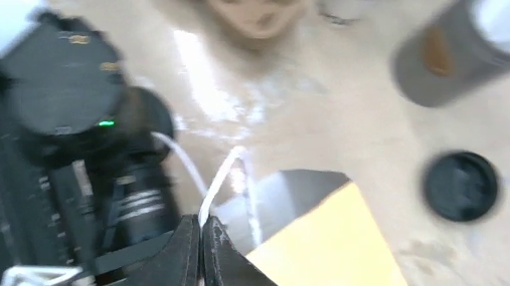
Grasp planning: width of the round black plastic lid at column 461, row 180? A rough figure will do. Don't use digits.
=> Four inches.
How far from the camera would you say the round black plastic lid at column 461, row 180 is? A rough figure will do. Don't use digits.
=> Twenty inches.
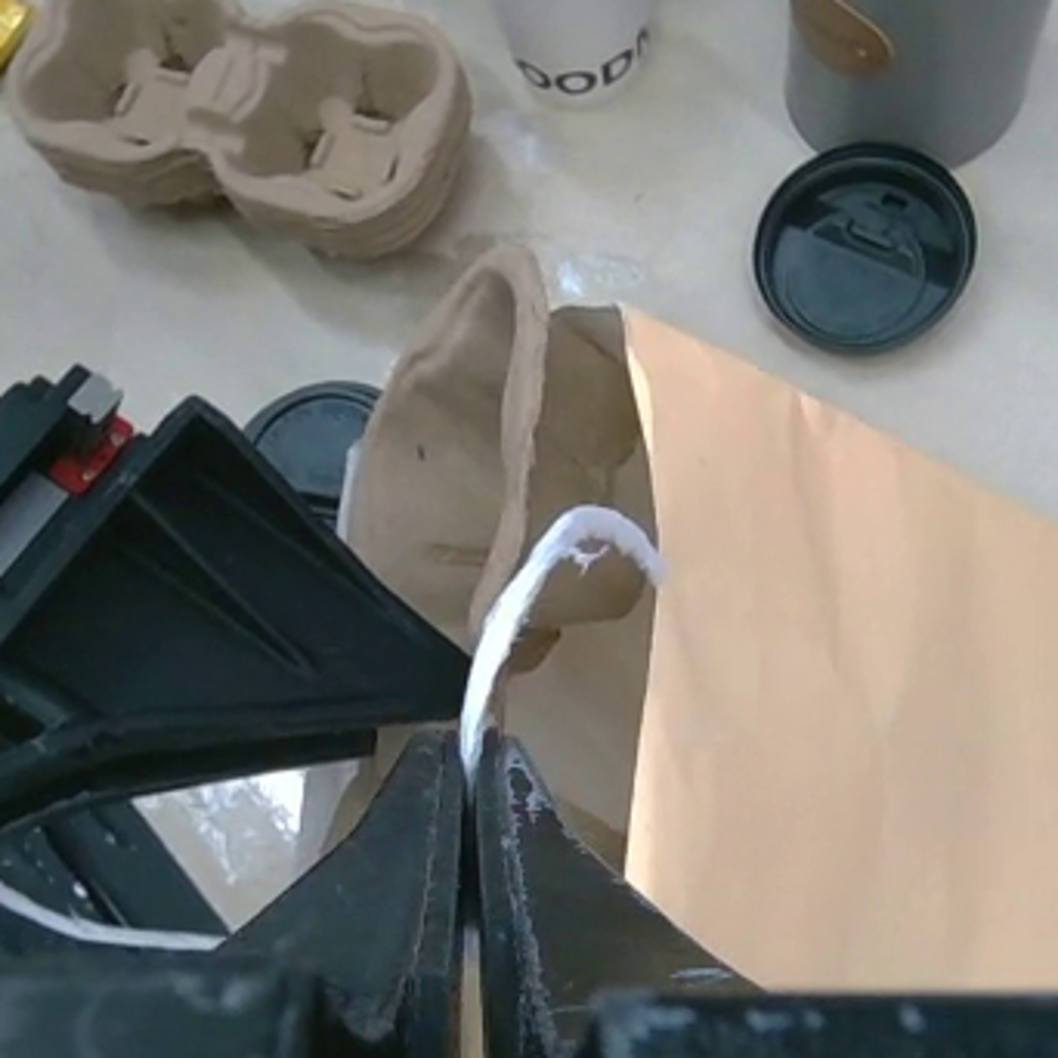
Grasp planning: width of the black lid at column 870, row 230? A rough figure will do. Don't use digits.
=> Four inches.
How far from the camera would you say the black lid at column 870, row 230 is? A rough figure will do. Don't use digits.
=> Twenty-one inches.
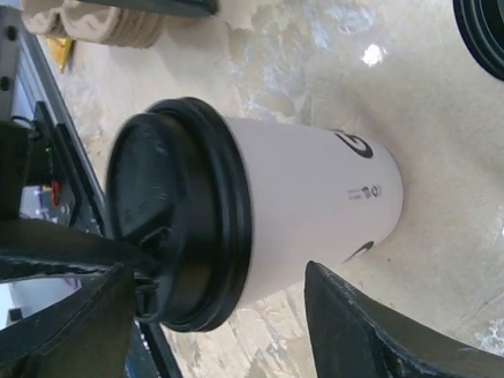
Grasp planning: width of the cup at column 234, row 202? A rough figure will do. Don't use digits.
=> Three inches.
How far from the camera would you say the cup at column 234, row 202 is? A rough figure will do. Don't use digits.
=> Six inches.
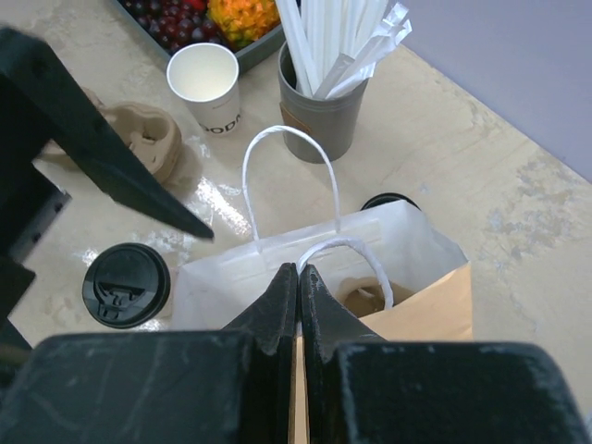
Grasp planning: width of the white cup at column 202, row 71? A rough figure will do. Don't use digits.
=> Three inches.
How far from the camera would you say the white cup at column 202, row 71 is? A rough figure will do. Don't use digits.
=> Nineteen inches.
